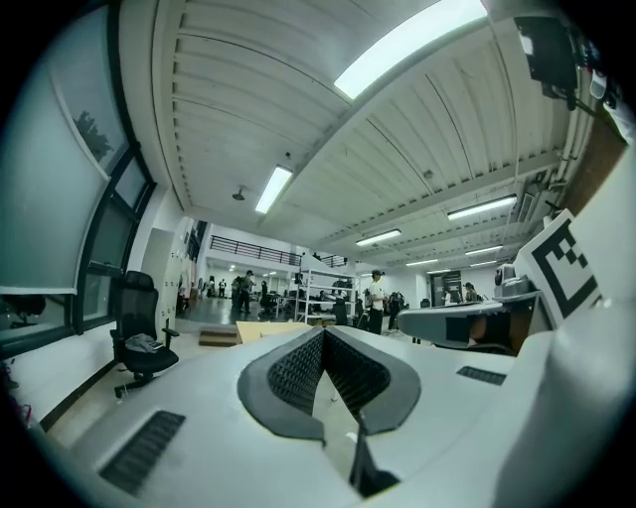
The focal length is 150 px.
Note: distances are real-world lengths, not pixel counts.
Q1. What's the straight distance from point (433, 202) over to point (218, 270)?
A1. About 24.0 ft.

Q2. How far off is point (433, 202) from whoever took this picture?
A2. About 6.8 ft.

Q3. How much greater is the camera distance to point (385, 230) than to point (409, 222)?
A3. About 1.8 ft.

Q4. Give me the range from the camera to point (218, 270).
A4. About 18.5 ft.

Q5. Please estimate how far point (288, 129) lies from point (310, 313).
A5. About 12.2 ft.

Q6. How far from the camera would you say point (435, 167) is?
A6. About 5.1 ft.

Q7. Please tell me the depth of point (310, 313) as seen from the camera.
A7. About 12.1 ft.

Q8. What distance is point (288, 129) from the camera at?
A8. About 4.3 ft.

